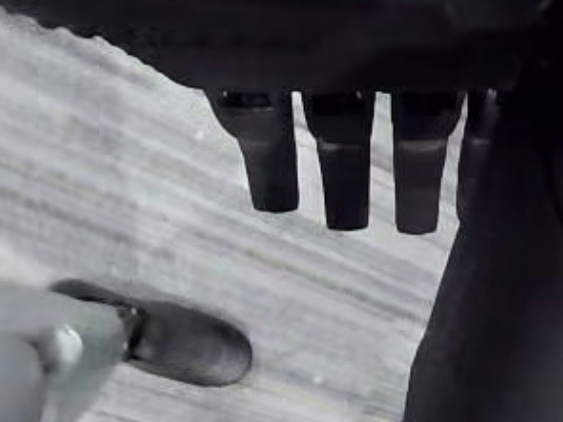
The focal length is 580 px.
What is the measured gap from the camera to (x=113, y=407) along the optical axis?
60.2 centimetres

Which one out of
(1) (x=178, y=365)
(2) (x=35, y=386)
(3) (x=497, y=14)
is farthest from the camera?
(1) (x=178, y=365)

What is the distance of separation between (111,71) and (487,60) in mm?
602

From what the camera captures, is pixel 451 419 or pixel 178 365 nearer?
pixel 451 419

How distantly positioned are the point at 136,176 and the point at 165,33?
1.848ft

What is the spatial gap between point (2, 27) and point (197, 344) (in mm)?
336

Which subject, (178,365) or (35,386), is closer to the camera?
(35,386)

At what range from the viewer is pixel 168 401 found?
1.997ft

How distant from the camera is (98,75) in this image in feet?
2.05

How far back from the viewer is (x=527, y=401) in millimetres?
62

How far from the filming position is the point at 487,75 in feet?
0.22

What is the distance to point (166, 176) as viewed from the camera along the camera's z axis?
2.051 ft

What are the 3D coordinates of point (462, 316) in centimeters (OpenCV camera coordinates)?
(2.2, 1.3, 6.9)

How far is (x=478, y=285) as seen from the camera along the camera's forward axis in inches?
2.58

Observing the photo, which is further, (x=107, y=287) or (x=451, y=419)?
(x=107, y=287)

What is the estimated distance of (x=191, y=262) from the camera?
2.039 feet

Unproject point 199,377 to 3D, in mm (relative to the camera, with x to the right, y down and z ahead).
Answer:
(-78, 164, 595)

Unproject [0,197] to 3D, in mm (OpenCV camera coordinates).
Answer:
(-243, -9, 606)

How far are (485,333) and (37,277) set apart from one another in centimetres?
59.1

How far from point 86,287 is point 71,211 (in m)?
0.07

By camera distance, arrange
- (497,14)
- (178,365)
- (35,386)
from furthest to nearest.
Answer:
(178,365) > (35,386) > (497,14)

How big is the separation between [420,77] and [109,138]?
0.58 meters

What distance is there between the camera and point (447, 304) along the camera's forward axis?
76 millimetres
